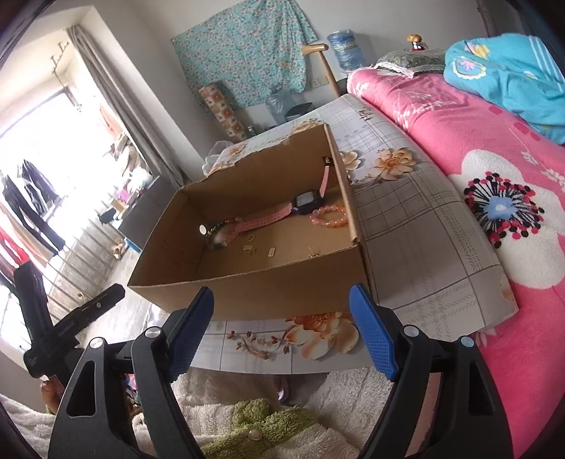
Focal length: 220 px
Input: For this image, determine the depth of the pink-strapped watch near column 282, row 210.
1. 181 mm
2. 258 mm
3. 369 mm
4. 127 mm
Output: 3
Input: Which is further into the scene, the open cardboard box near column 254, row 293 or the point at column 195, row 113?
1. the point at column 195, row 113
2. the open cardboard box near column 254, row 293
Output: 1
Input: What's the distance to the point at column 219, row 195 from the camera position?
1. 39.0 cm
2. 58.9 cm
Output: 1
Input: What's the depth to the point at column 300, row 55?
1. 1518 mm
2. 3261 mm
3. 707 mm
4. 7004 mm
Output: 1
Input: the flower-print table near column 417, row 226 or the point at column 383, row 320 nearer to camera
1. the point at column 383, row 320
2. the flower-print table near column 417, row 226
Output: 1
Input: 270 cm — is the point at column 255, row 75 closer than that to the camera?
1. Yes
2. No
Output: 1
